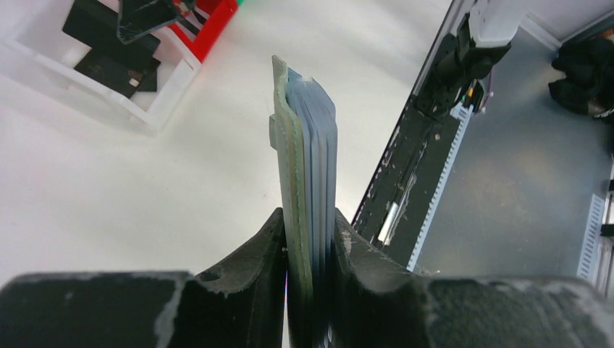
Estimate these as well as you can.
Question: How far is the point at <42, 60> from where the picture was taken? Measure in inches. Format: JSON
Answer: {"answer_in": 14.3}

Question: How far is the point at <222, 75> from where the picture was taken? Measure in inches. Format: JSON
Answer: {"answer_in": 19.6}

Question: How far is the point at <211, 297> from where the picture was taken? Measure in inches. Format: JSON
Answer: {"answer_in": 1.6}

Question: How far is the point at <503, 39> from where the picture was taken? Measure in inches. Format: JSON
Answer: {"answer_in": 18.2}

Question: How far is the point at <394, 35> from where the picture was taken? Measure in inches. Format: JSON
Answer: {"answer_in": 24.0}

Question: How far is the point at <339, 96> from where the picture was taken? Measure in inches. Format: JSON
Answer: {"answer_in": 21.5}

